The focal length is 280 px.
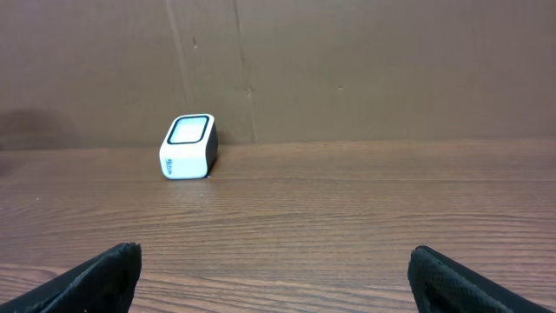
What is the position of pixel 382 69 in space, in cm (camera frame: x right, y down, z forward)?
(20.5, -16.5, 53.8)

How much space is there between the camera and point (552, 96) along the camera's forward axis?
0.51 meters

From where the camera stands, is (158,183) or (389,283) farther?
(158,183)

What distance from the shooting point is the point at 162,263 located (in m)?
0.34

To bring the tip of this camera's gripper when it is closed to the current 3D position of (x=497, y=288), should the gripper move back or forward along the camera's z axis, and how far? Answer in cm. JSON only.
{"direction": "back", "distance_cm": 3.1}

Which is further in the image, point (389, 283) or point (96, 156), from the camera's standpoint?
point (96, 156)

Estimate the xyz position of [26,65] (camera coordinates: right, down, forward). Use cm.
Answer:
(-60.3, -21.7, 67.6)

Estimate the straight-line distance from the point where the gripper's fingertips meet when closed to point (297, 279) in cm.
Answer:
23.4

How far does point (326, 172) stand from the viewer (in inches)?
19.74

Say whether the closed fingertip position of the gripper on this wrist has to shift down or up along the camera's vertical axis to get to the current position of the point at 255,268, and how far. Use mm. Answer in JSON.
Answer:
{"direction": "down", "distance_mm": 95}

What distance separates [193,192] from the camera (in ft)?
1.60

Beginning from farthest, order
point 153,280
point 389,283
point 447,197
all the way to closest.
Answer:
point 447,197
point 153,280
point 389,283

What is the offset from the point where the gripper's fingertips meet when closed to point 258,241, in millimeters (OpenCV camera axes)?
(-22, 76, 269)

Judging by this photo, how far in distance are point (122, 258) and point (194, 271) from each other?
26.9 centimetres

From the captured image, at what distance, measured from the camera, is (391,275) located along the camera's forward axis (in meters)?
0.30

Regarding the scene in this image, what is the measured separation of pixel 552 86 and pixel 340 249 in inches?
20.02

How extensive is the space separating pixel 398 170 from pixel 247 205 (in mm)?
264

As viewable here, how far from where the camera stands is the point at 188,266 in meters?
0.34

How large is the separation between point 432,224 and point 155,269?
34.9 cm

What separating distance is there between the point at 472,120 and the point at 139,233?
629 millimetres

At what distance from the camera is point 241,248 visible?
0.35 metres

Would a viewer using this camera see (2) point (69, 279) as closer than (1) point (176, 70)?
Yes

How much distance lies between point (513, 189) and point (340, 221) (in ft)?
0.87

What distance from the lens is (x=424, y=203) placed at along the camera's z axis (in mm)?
399

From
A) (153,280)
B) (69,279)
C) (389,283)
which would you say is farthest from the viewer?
(153,280)

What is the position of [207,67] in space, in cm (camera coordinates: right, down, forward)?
(-14.4, -18.6, 59.4)

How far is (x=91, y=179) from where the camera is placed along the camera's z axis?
0.57m
